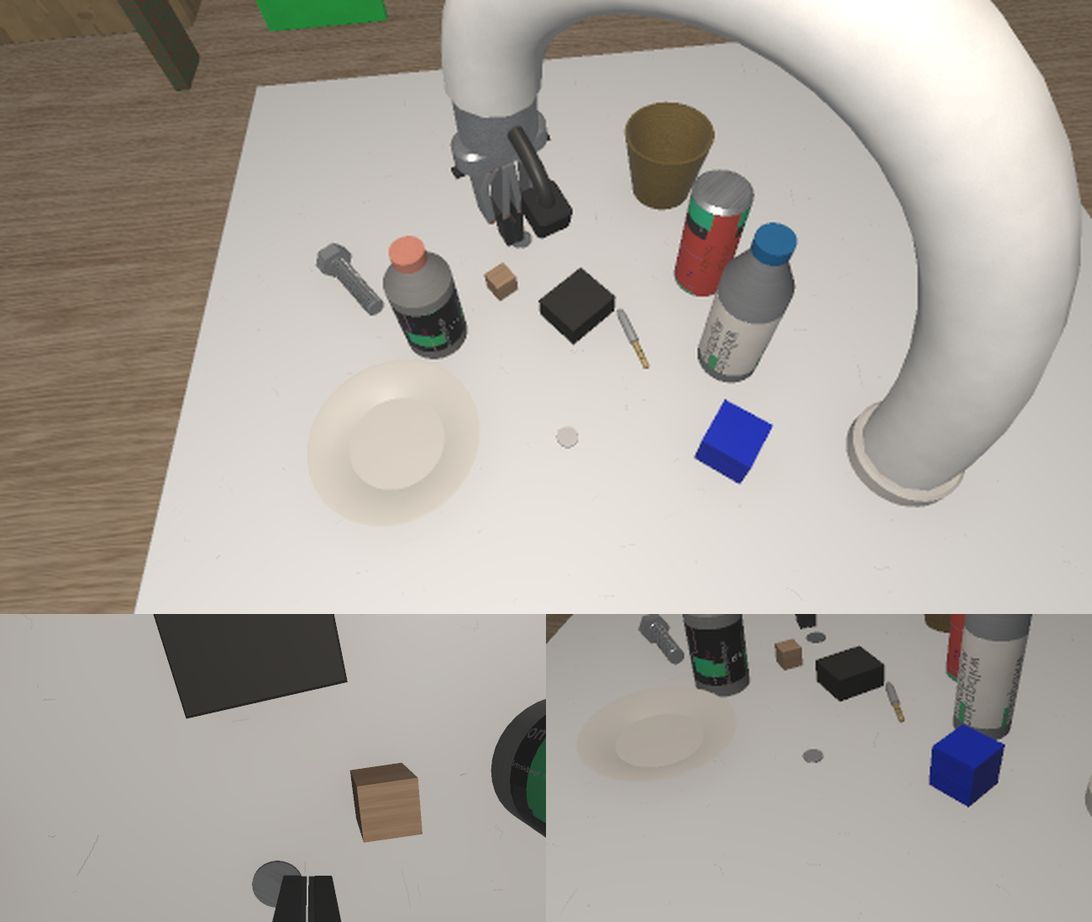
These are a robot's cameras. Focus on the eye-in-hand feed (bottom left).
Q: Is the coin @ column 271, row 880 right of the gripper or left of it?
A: left
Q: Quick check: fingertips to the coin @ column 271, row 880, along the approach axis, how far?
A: approx. 2.6 cm
